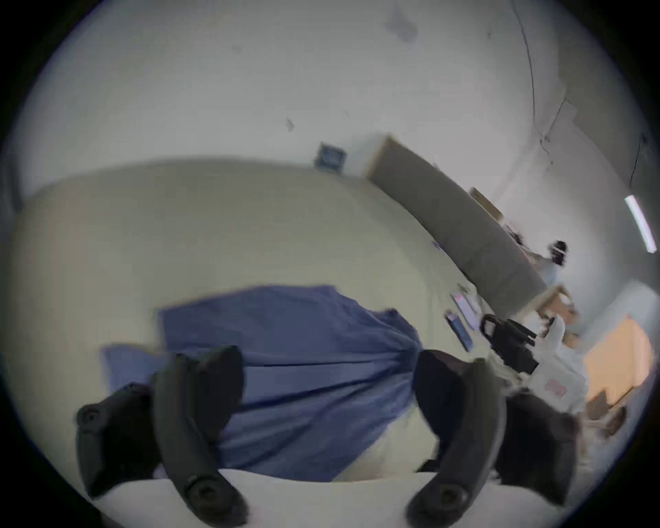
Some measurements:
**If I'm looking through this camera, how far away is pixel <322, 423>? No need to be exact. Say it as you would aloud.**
Twenty-four centimetres

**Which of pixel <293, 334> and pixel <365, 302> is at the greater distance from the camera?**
Pixel <365, 302>

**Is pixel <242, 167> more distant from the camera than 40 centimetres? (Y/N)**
Y

